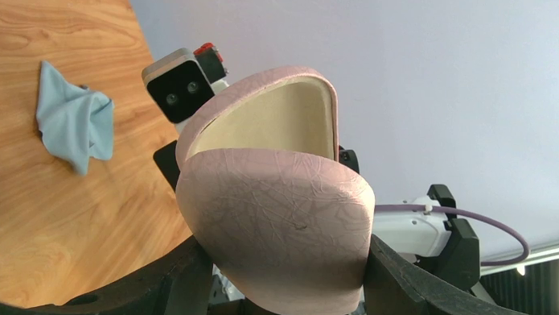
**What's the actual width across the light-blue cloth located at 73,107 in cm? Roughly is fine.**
9

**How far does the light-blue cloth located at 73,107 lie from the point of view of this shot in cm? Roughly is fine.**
36

